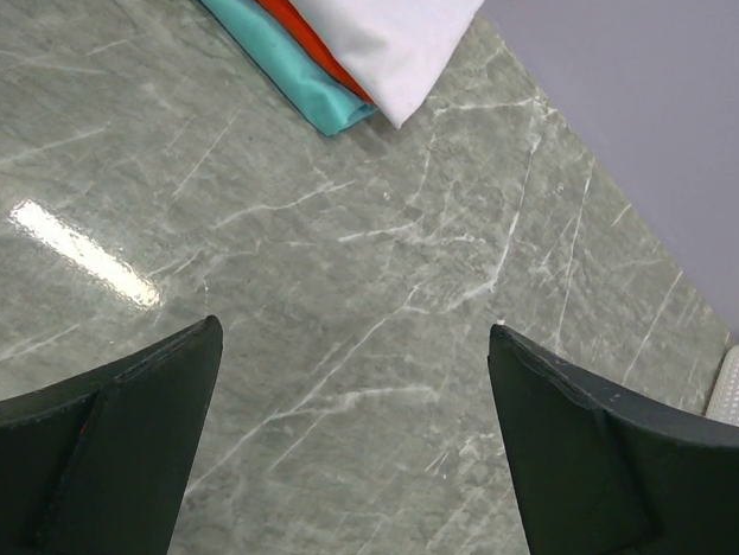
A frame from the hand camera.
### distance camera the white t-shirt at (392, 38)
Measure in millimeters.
about 343 millimeters

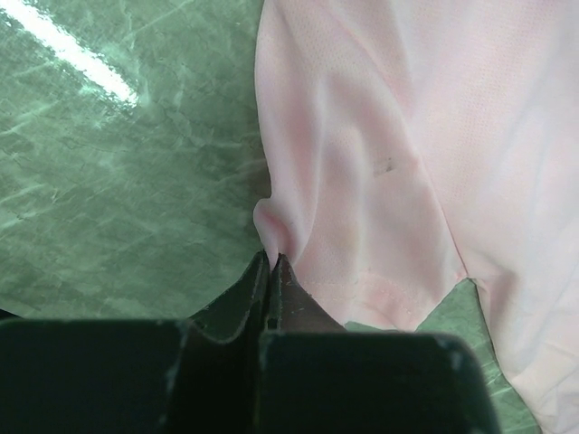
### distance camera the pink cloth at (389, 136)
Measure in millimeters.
about 157 millimeters

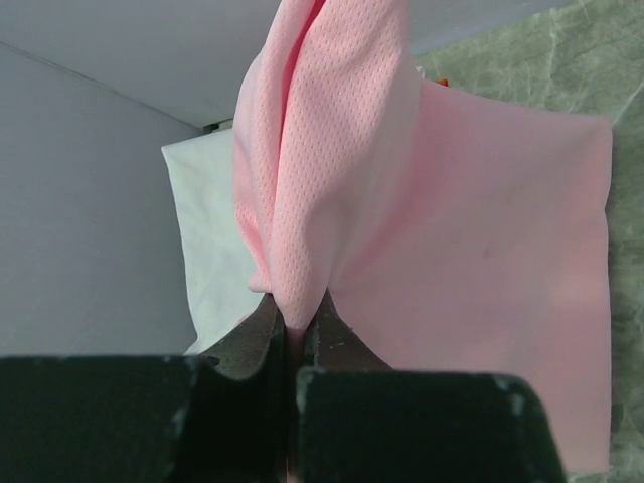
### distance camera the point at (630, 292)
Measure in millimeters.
about 227 millimeters

